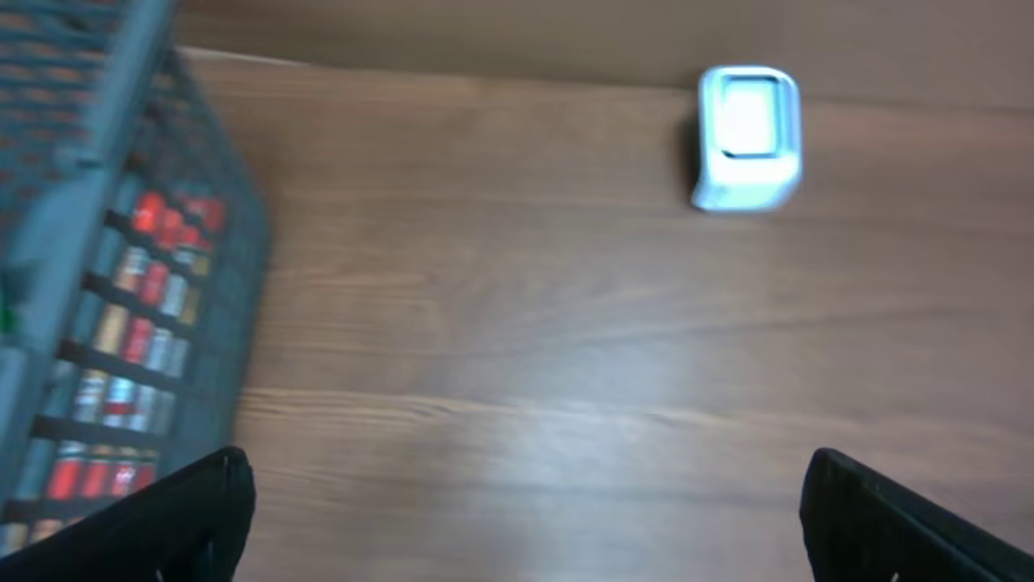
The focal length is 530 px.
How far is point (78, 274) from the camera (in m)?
0.24
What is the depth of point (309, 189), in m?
0.55
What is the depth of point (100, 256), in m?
0.27
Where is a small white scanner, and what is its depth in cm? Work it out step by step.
Pixel: (748, 178)
Edge pixels: (748, 67), (748, 210)
Apparent span = 210 - 67 = 143 px
Actual span ≈ 14.2 cm
Distance = focal length * actual span / apparent span = 530 * 14.2 / 143 = 52.6 cm
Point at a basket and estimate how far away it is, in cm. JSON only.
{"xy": [134, 220], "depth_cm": 29.8}
